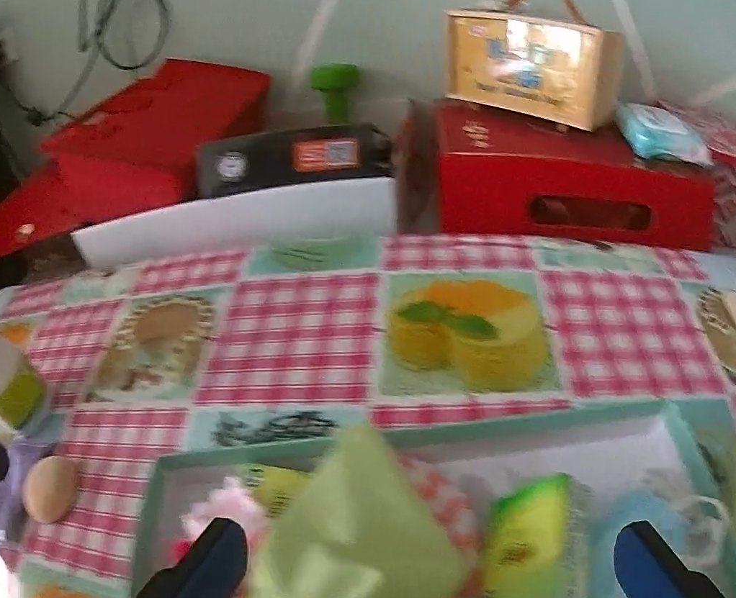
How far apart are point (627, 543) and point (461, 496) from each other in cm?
12.4

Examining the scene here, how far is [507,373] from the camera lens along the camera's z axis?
26.4cm

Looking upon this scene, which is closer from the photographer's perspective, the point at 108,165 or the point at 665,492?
the point at 665,492

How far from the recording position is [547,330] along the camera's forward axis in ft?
0.944

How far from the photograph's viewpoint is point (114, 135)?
458 millimetres

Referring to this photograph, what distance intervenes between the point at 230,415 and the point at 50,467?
0.482 feet

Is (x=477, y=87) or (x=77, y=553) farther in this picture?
(x=477, y=87)

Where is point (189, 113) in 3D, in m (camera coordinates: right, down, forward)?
(-0.232, -0.248, 0.505)

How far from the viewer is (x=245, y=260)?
393 millimetres

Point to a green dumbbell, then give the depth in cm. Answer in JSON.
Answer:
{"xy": [335, 90], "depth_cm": 60.9}

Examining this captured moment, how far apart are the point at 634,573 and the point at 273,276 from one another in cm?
33.7

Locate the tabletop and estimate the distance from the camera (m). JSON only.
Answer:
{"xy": [304, 324], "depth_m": 0.323}

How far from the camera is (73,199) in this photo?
46.9cm

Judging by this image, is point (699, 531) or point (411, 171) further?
point (411, 171)

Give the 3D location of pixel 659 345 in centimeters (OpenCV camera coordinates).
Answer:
(20.6, 2.4, 26.6)

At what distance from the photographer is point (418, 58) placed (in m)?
0.605

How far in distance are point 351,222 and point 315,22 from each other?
390 millimetres

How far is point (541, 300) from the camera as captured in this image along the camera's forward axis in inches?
12.22

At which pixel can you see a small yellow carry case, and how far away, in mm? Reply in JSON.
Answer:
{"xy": [530, 65], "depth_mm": 461}

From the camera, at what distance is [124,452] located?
259 millimetres
